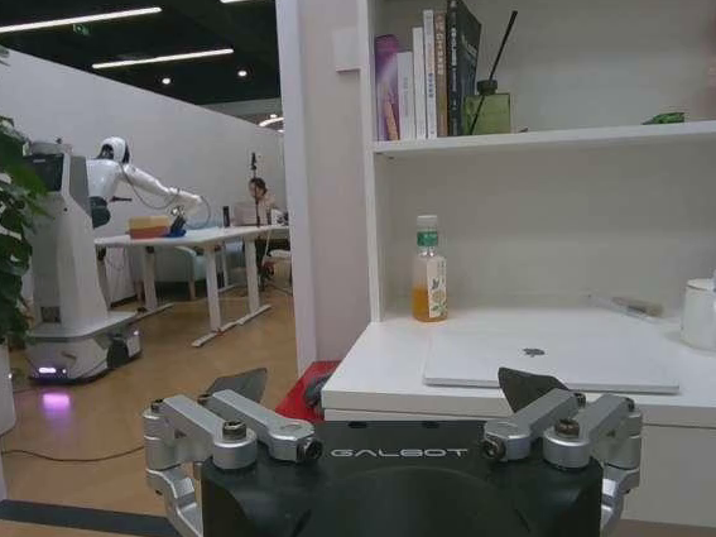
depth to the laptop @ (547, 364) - 67 centimeters
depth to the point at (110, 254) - 470 centimeters
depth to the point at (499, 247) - 112 centimeters
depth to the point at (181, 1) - 634 centimeters
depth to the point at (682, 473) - 57 centimeters
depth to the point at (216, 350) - 333 centimeters
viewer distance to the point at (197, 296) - 512 centimeters
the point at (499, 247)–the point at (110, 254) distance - 447 centimeters
